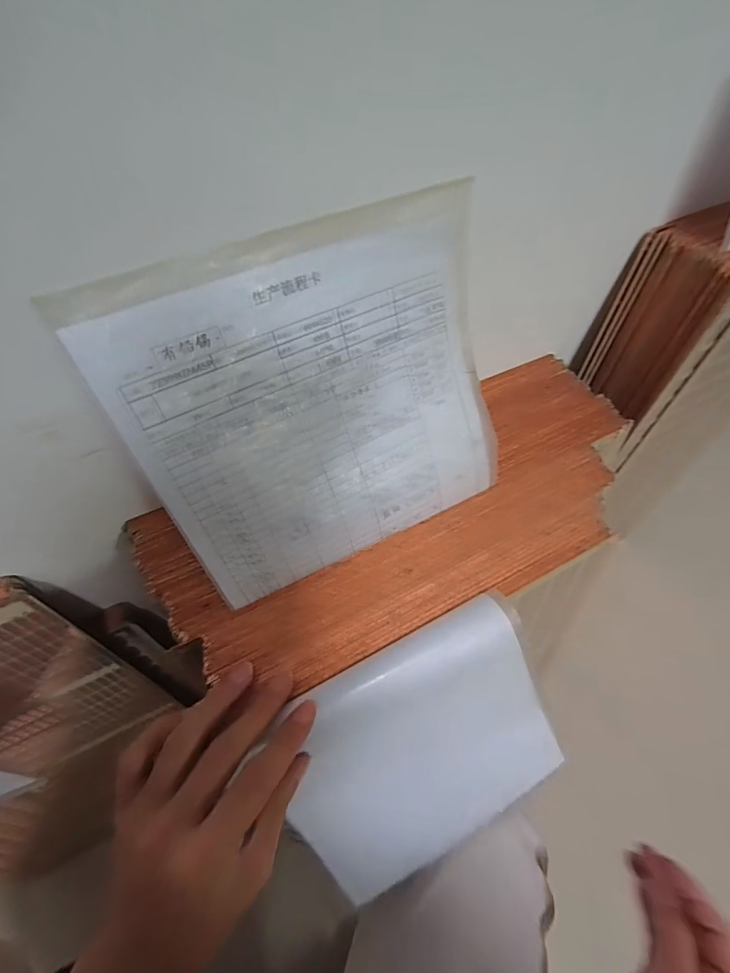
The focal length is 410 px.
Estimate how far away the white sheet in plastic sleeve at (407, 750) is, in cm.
31.5
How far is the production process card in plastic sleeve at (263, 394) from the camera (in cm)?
25.1
